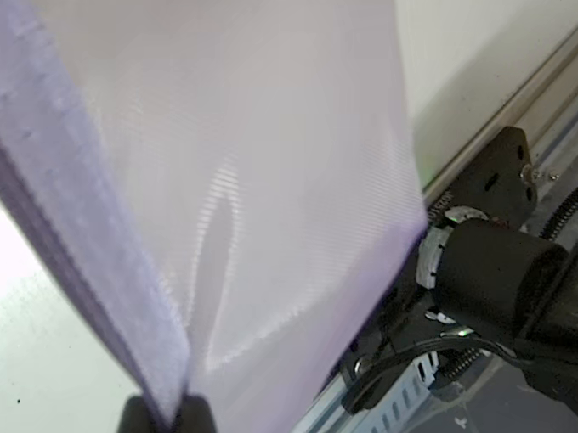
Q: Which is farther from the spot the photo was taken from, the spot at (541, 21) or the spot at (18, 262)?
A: the spot at (541, 21)
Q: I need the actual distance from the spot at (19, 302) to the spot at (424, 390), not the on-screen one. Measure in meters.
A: 0.297 metres
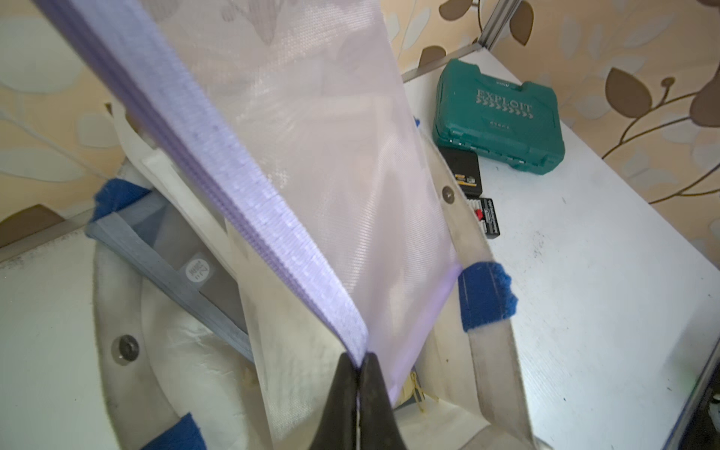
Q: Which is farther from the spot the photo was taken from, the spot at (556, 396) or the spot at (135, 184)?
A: the spot at (556, 396)
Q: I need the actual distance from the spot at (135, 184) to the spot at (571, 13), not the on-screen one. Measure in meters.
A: 0.800 metres
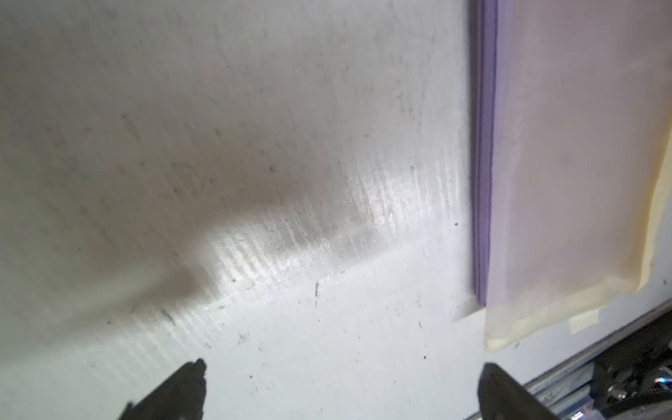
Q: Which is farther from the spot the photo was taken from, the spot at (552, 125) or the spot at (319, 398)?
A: the spot at (319, 398)
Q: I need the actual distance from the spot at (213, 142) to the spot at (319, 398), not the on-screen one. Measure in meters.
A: 0.138 metres
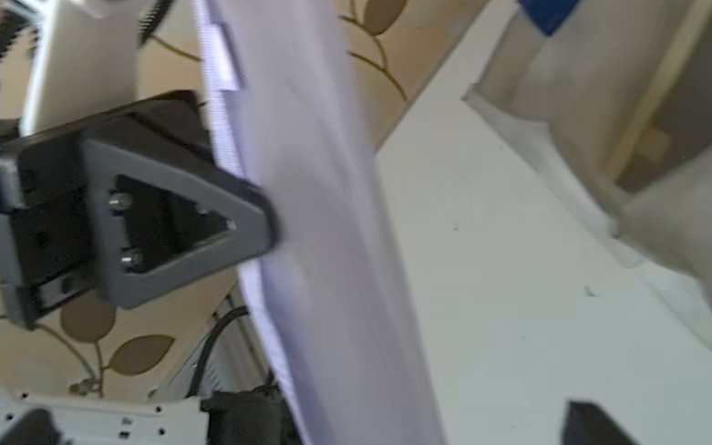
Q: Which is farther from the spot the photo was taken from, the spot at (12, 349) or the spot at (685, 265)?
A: the spot at (12, 349)
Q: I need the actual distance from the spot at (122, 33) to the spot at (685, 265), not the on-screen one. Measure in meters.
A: 0.291 metres
